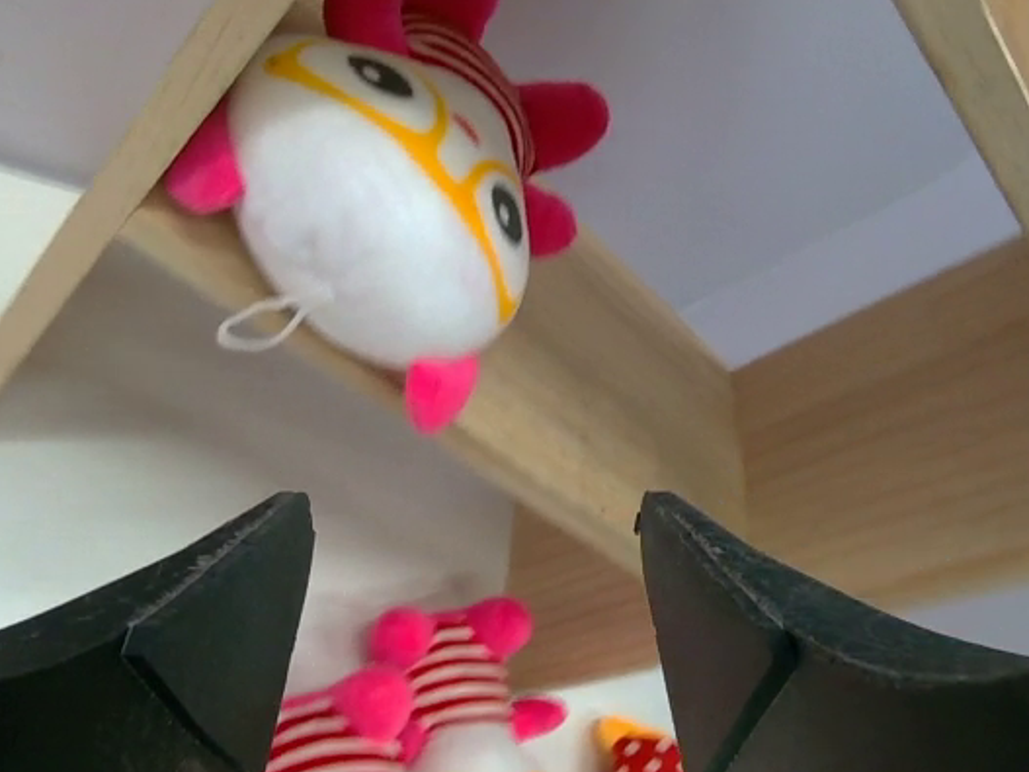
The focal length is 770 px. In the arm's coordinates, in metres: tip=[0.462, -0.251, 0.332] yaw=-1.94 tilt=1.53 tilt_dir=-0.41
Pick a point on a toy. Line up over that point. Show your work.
Toy: at (371, 151)
Going straight down, the gripper lands at: (2, 766)
Gap right in the image: about -0.021 m, ignoring height (the point only appears right of the landing spot because of the viewpoint)
Gap up in the image: about 0.121 m
Image right, in the arm's axes = (cos(yaw), sin(yaw)) = (cos(-1.94), sin(-1.94)) = (-0.361, -0.933)
Image up, in the arm's axes = (-sin(yaw), cos(yaw)) = (0.933, -0.361)
Move = gap right * image right + gap up * image up = -0.021 * (-0.361, -0.933) + 0.121 * (0.933, -0.361) = (0.120, -0.024) m
Goal = tip + move = (0.462, -0.251) + (0.120, -0.024) = (0.582, -0.275) m
Distance to move = sqrt(0.120^2 + (-0.024)^2) = 0.122 m
Lined up before the move (within 0.02 m)? 0.122 >= 0.02, so no
